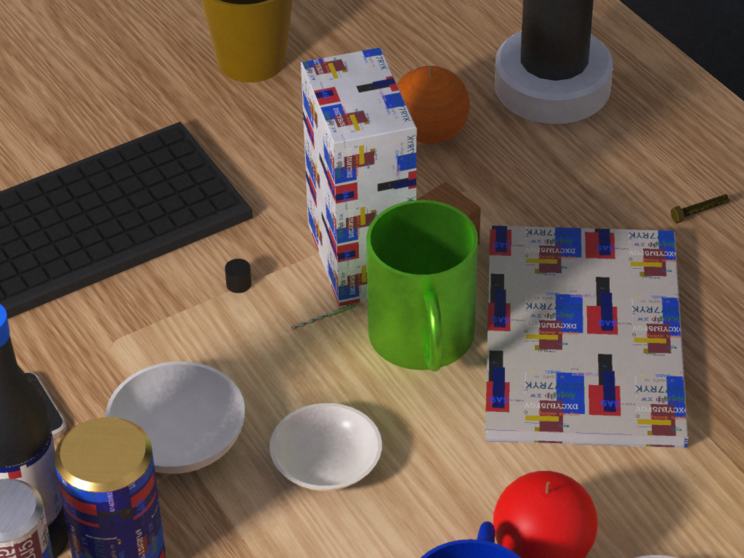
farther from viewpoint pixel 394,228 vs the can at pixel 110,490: Pixel 394,228.
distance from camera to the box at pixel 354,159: 1.60 m.
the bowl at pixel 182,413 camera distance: 1.62 m.
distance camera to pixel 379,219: 1.63 m.
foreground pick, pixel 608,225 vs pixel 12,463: Pixel 12,463.
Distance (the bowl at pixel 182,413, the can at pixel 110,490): 0.20 m.
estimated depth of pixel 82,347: 1.68 m.
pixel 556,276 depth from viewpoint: 1.71 m.
